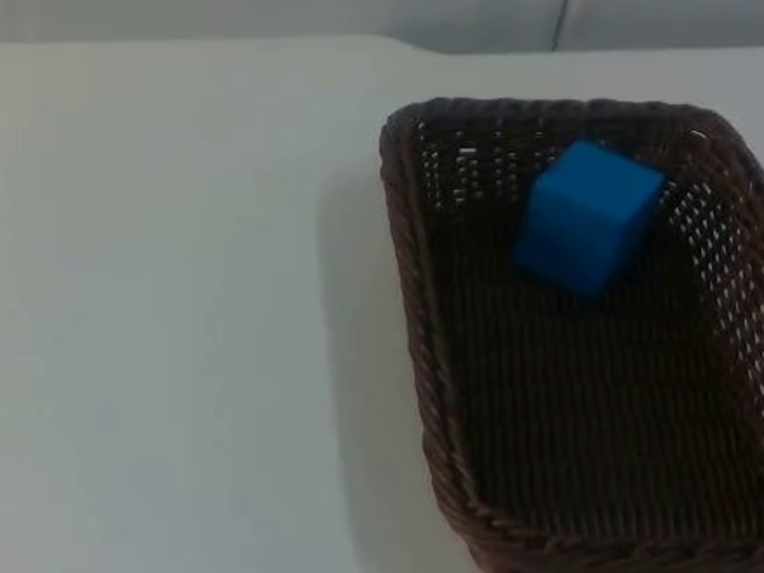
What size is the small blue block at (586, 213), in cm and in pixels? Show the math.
Actual size ≈ 6.9 cm
Edges: (557, 283), (612, 153)
Apparent size = sqrt((612 - 557)^2 + (283 - 153)^2) = 141 px
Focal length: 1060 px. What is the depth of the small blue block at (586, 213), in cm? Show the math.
Distance = focal length * actual size / apparent size = 1060 * 6.9 / 141 = 51.9 cm
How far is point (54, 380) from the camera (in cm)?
53.2
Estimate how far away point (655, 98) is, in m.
0.706
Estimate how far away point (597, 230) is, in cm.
52.3
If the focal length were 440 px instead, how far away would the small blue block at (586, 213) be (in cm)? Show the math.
Distance = focal length * actual size / apparent size = 440 * 6.9 / 141 = 21.5 cm
